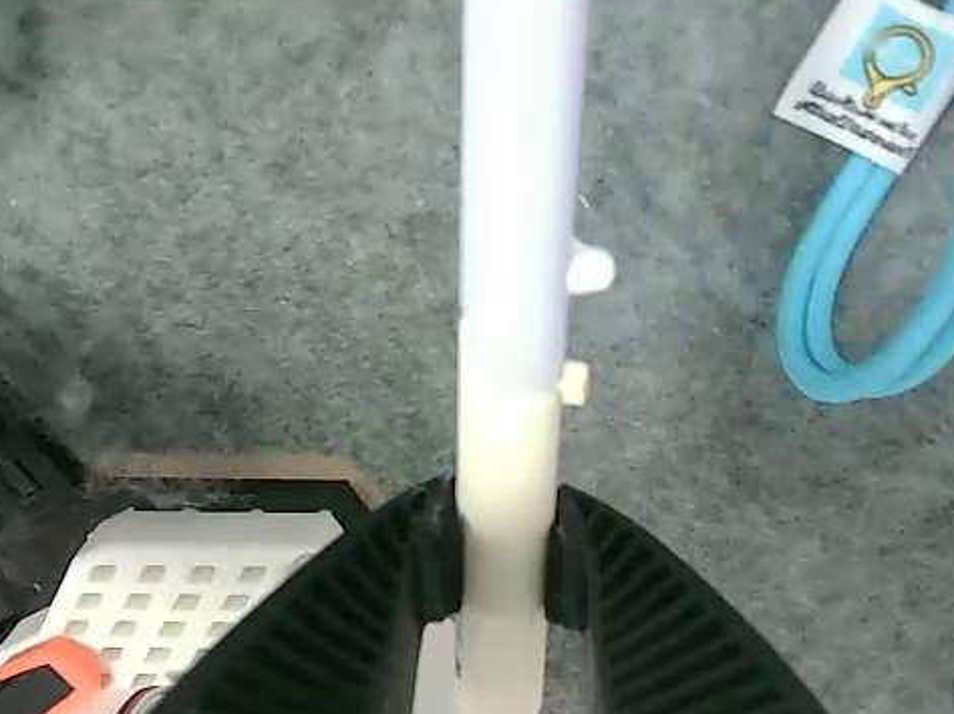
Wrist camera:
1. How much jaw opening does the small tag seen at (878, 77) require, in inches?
~1.2 inches
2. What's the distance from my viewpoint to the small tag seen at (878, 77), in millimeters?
~178 millimeters
